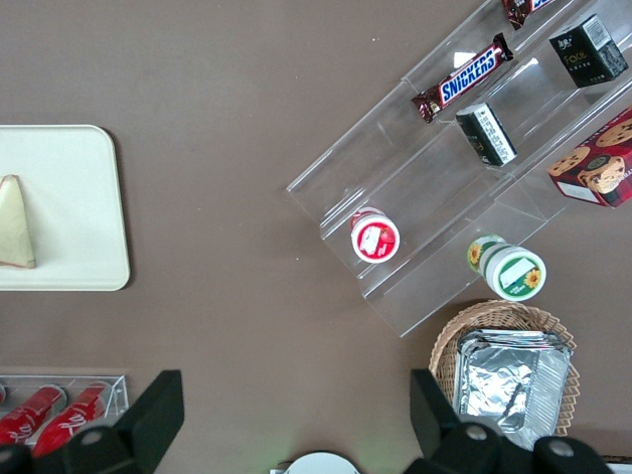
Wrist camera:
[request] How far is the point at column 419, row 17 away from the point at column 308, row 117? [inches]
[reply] The distance separating the point at column 419, row 17 and the point at column 308, row 117 is roughly 7.8 in.
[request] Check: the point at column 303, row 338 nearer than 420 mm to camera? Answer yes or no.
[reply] no
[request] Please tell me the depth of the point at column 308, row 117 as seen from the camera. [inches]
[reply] The camera is separated from the point at column 308, row 117 by 22.7 in.
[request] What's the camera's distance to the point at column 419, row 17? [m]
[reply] In this image, the depth of the point at column 419, row 17 is roughly 0.536 m.
